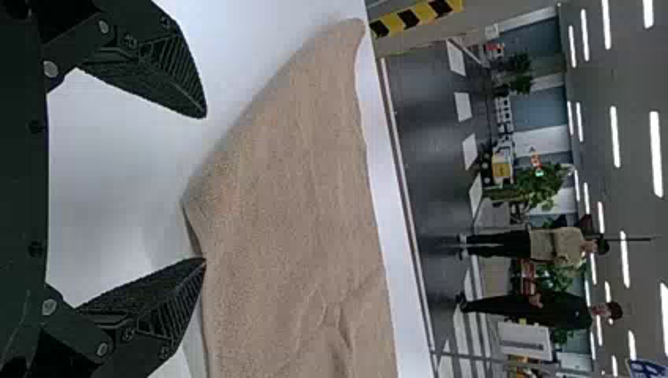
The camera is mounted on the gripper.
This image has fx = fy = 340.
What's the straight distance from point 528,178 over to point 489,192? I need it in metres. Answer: 1.15
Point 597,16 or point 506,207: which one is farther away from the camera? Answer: point 506,207
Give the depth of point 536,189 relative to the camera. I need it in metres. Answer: 7.98
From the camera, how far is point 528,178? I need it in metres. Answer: 8.35
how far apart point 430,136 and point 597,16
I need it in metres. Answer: 6.06
